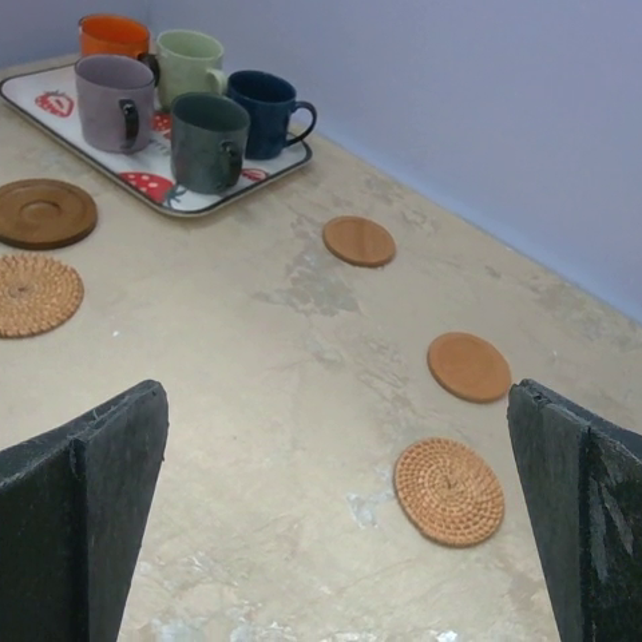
How far must the fingertips go to be at the tan coaster seen at (448, 491)?
1. 0.37 meters
2. 0.23 meters
1
